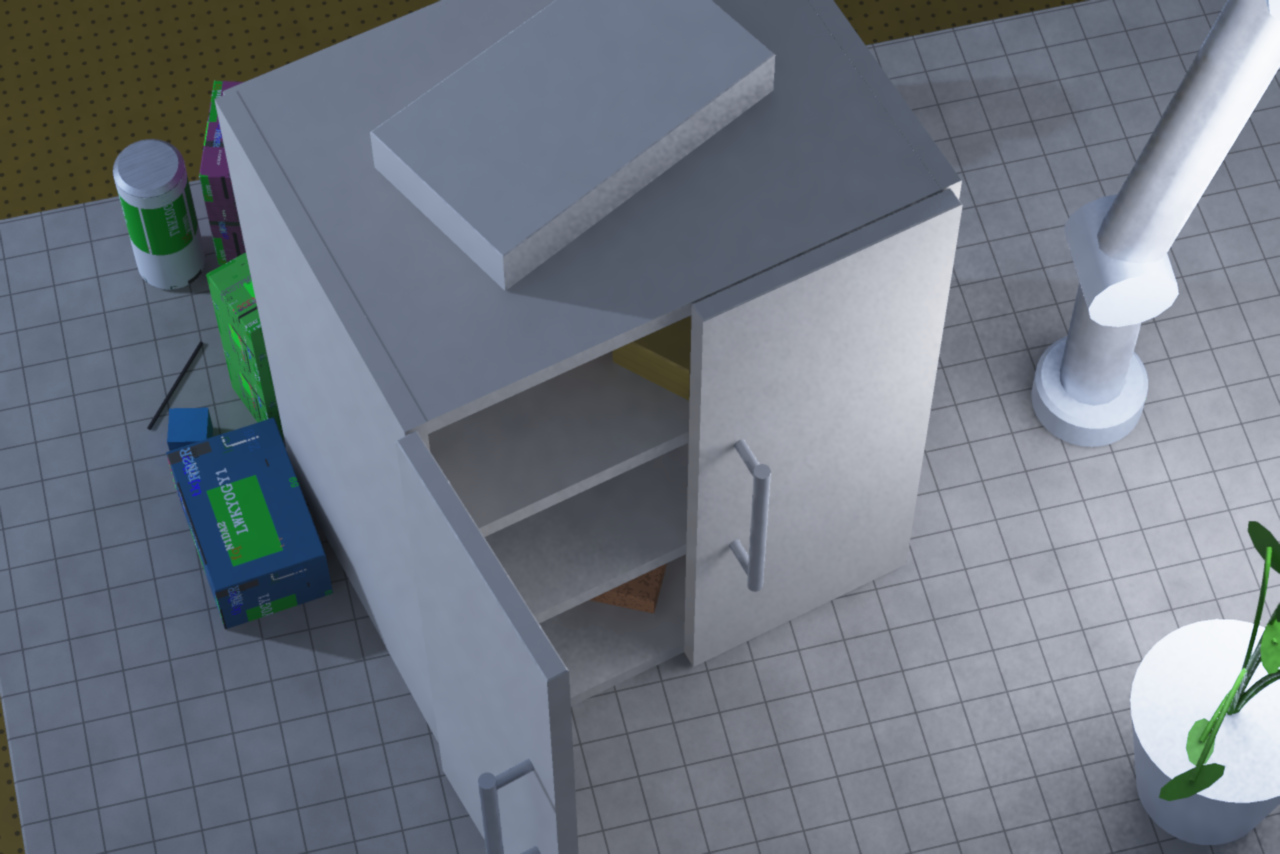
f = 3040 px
depth at the surface at 633,618	2.21 m.
the can at 160,213 z distance from camera	2.27 m.
the box at 250,523 z-depth	2.19 m.
the can at 160,213–the surface at 1182,469 distance	0.79 m.
distance camera to the surface at 991,767	2.16 m.
range the box at 250,523 to the surface at 837,531	0.42 m.
the surface at 441,324 distance from viewpoint	1.79 m.
distance camera to the surface at 837,531	2.13 m.
